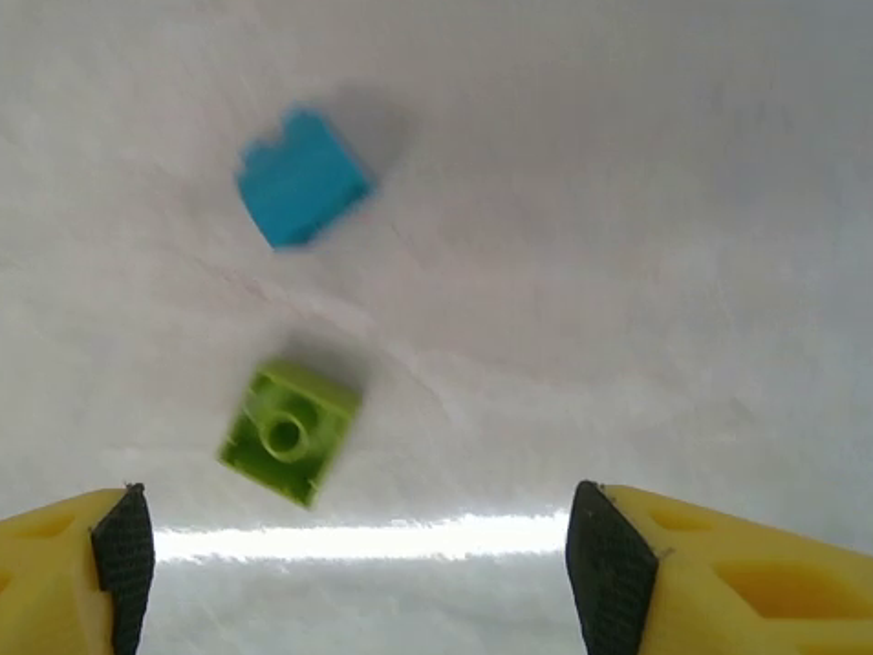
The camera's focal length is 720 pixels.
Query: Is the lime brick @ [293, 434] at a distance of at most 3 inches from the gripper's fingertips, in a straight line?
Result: No
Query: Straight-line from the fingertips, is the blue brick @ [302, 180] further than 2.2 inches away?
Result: Yes
